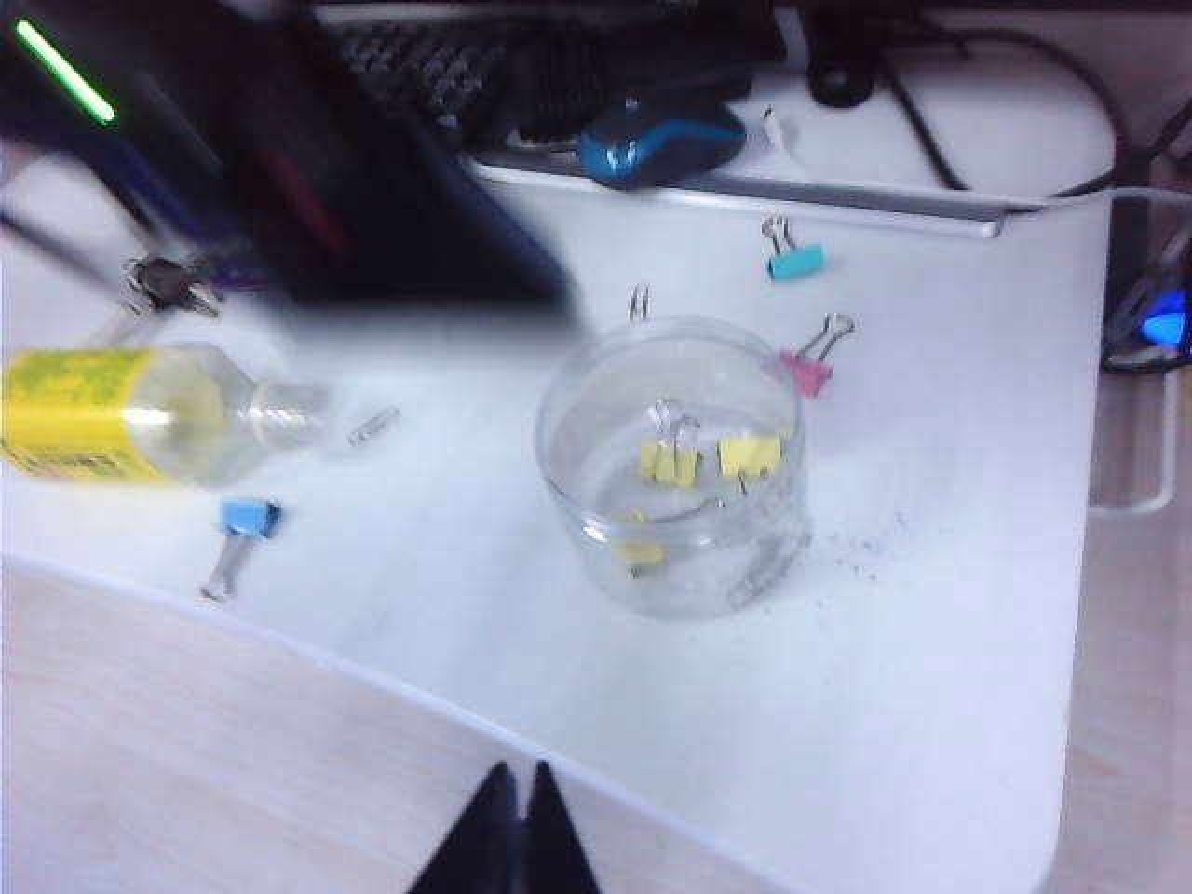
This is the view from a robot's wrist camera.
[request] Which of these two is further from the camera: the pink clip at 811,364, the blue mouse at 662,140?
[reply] The blue mouse.
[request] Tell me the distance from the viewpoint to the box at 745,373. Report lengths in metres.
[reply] 0.339 metres.
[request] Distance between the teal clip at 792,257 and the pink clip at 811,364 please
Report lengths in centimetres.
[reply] 6.3 centimetres.
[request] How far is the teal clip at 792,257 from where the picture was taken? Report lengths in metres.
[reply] 0.416 metres.
